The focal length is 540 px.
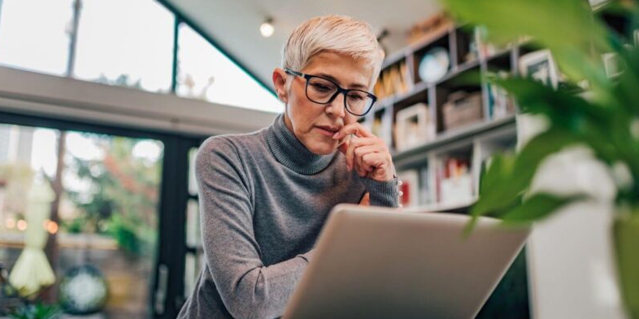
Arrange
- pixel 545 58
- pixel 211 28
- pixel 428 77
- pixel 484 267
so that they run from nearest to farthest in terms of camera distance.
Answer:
pixel 484 267 → pixel 545 58 → pixel 428 77 → pixel 211 28

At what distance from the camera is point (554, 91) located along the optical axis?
33 centimetres

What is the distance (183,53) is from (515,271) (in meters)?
3.51

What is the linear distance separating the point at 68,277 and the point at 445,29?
319 centimetres

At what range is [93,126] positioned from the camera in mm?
4135

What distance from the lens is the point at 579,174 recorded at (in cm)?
224

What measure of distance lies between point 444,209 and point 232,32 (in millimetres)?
2635

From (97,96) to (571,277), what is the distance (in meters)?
3.47

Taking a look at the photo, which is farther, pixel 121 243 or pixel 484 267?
pixel 121 243

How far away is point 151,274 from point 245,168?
3432 mm

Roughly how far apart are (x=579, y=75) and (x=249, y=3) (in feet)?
14.1

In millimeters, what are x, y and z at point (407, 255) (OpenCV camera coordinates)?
(103, 112, 625)

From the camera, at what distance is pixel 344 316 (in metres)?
0.67

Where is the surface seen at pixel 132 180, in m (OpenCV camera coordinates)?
(-1.49, 0.17, 4.26)

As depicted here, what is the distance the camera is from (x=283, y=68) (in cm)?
120

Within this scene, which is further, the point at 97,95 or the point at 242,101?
the point at 242,101

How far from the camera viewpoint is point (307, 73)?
112 centimetres

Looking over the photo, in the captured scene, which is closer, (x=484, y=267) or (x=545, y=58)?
(x=484, y=267)

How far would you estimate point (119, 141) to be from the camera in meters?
4.26

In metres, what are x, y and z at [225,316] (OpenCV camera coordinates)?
(-0.18, 0.30, 1.03)

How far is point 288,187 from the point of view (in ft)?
3.79

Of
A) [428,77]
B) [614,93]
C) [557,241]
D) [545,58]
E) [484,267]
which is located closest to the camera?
[614,93]

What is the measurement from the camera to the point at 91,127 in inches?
162
